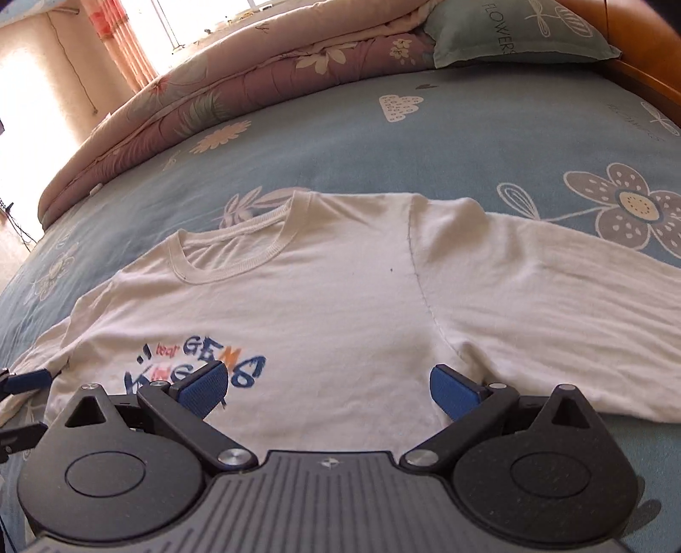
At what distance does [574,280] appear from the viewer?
0.161 m

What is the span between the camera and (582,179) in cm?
22.2

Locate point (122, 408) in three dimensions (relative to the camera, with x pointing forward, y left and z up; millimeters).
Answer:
(74, 61, -34)

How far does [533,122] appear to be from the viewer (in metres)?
0.303

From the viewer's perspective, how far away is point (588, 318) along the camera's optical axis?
0.460 feet

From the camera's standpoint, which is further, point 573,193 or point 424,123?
point 424,123

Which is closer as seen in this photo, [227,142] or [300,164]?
[300,164]

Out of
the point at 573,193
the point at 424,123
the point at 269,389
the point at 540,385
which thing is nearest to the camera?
the point at 540,385

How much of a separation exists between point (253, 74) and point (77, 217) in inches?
26.08

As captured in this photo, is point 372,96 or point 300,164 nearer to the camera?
point 300,164

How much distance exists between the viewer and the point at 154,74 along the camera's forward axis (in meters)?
1.678

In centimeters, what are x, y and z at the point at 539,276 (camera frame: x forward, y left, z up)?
(17.4, -13.6, 1.0)

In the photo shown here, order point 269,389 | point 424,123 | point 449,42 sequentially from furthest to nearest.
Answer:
point 449,42 > point 424,123 > point 269,389

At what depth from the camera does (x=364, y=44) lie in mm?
563

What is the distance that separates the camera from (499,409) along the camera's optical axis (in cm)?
7.5

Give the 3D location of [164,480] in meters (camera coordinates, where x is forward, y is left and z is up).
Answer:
(0.046, 0.031, -0.036)

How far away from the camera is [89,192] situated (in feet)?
2.844

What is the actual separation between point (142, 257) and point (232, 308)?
7.76 inches

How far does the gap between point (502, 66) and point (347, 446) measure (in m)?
0.717

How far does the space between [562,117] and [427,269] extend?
34.9cm

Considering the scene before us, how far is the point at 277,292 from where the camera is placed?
23.9 cm

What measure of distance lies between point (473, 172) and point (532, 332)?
187 mm

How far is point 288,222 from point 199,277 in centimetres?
10.0
